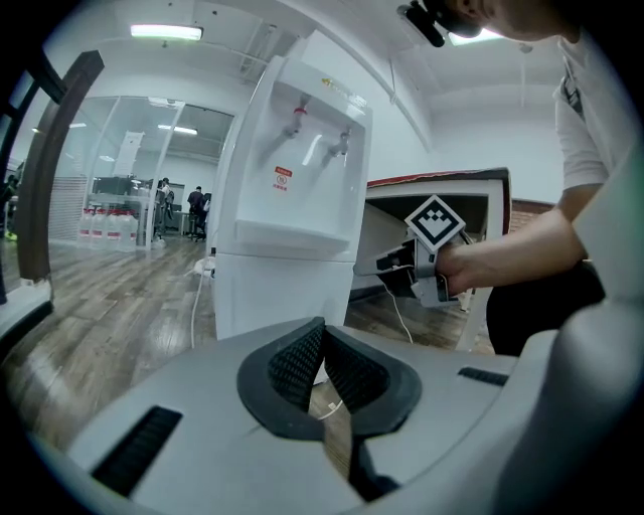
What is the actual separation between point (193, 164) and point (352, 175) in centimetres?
394.2

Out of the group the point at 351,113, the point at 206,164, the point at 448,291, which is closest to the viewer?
the point at 448,291

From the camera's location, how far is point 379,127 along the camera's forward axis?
1049 mm

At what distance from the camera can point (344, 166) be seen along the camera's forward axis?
1.115ft

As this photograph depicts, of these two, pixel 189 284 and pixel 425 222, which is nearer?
pixel 425 222

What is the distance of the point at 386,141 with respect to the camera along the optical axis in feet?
3.697

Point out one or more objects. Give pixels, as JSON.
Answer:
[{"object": "white water dispenser", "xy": [288, 191]}]

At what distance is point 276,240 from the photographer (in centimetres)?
25.7

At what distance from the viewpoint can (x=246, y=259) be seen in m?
0.237

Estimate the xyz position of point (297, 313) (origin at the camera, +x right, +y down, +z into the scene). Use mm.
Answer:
(-54, 127, 306)

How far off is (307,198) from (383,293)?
1.261 meters

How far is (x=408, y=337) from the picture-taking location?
0.695m

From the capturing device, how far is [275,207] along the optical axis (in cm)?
27.4

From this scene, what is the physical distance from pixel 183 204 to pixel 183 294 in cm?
310.3

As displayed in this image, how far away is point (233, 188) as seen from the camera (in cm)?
20.9

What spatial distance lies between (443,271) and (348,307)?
2.890ft

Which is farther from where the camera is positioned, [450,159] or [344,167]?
[450,159]

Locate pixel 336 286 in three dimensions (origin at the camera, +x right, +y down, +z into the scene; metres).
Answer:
(0.031, 0.078, 0.353)
